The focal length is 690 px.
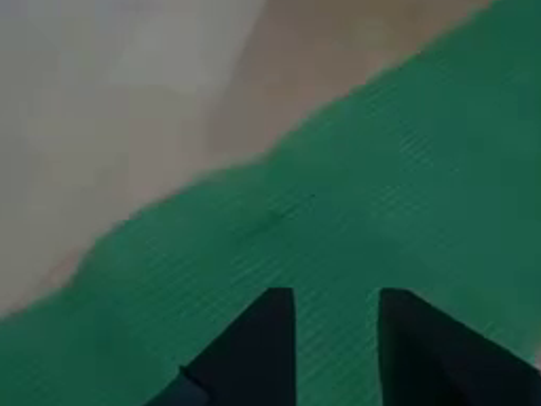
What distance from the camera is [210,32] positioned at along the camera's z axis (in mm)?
260

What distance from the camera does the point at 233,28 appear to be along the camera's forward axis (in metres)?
0.261

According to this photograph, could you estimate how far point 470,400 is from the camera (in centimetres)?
6.9

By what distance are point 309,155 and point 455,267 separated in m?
0.057

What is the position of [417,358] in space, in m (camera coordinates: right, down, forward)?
(0.018, 0.019, 0.085)

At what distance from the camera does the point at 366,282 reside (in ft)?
0.613

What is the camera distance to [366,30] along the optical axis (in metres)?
0.258

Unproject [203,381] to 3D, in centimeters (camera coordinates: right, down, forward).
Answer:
(-0.7, 1.9, 7.3)

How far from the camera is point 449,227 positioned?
7.80 inches

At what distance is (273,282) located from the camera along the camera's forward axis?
187mm

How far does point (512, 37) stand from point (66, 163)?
0.165 meters

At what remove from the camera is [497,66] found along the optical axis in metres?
0.241

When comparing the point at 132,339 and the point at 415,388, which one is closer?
the point at 415,388

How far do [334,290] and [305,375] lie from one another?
2.6 cm

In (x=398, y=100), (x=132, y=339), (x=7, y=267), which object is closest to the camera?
(x=132, y=339)

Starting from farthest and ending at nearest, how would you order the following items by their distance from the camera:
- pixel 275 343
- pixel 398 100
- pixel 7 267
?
pixel 398 100 → pixel 7 267 → pixel 275 343

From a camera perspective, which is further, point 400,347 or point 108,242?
point 108,242

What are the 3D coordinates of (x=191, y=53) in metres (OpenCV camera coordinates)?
(-0.029, -0.055, 0.253)

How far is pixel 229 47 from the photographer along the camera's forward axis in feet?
0.834

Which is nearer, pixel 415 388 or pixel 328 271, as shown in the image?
pixel 415 388

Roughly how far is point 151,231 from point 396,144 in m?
0.082

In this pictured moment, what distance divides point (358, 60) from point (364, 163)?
0.052 m
